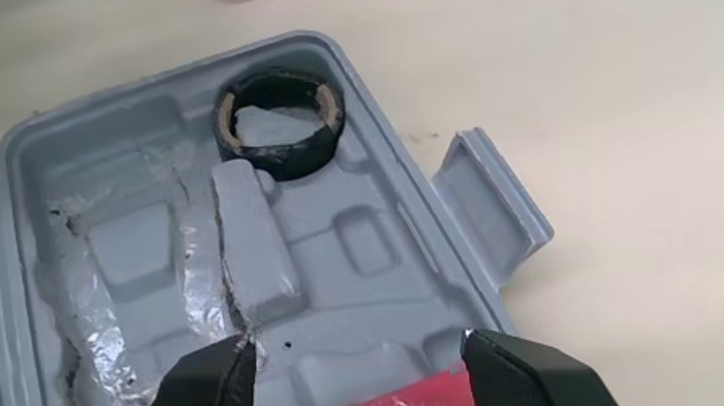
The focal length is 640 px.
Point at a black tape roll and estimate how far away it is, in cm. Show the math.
Pixel: (271, 89)
Edges: (217, 99), (336, 141)
Size in pixels = √((336 - 217)² + (141 - 99)²) = 126 px
Actual size ≈ 4.4 cm
Depth = focal length · actual size / size in pixels = 640 · 4.4 / 126 = 22.3 cm
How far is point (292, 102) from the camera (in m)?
0.221
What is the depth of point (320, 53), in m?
0.220
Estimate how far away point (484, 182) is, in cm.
17.1
